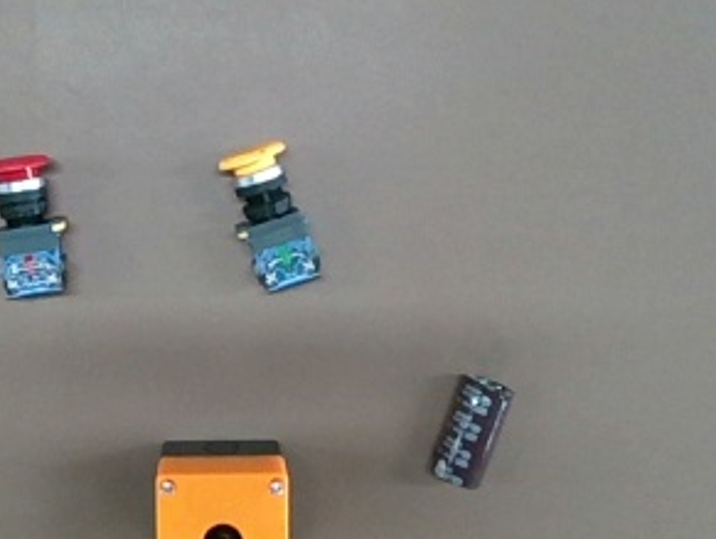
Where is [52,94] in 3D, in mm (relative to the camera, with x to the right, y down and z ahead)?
(-174, -100, 526)

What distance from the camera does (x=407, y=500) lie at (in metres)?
0.591

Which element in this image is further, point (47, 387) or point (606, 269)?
point (606, 269)

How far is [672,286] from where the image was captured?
0.598 meters

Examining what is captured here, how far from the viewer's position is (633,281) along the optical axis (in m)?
0.594

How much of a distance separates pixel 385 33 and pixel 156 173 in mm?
154

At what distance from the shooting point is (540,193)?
1.897 ft

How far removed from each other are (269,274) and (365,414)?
0.361ft

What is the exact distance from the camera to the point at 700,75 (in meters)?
0.583

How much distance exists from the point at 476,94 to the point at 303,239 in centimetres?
13.3

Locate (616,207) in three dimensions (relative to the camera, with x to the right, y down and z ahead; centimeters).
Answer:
(15.0, -3.6, 58.6)

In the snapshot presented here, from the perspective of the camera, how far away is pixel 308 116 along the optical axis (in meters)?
0.551

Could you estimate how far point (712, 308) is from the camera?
60.4 centimetres

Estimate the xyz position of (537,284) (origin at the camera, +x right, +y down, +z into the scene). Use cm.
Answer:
(10.4, 0.9, 58.5)

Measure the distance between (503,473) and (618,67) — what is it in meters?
0.250

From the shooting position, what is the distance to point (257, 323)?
0.562m

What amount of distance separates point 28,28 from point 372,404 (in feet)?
0.979

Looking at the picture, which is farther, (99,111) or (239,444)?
(239,444)

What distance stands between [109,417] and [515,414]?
0.803 feet

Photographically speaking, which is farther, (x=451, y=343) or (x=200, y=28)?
(x=451, y=343)

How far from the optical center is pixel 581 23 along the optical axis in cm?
56.9
